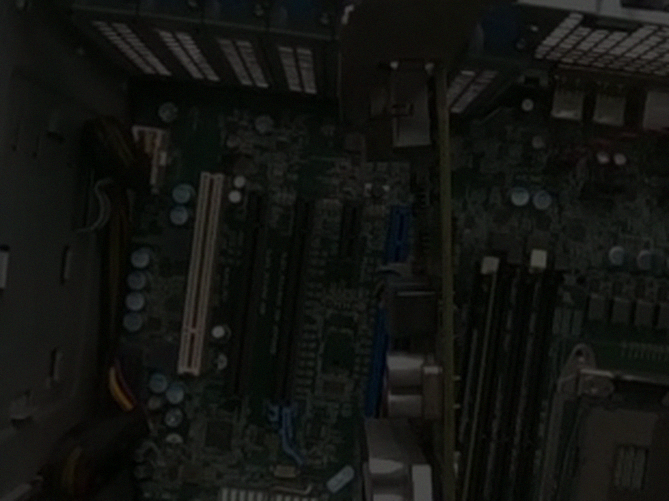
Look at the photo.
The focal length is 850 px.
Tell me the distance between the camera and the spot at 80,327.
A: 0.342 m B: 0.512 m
A: 0.342 m
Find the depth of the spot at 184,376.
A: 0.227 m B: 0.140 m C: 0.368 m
C: 0.368 m
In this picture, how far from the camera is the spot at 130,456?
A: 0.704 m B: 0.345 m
B: 0.345 m
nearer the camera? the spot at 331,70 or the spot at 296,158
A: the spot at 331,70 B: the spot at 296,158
A: the spot at 331,70
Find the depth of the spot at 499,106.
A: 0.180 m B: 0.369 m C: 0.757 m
B: 0.369 m
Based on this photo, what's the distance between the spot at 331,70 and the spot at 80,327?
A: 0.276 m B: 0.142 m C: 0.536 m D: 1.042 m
B: 0.142 m
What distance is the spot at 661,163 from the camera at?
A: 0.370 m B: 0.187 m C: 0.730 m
A: 0.370 m
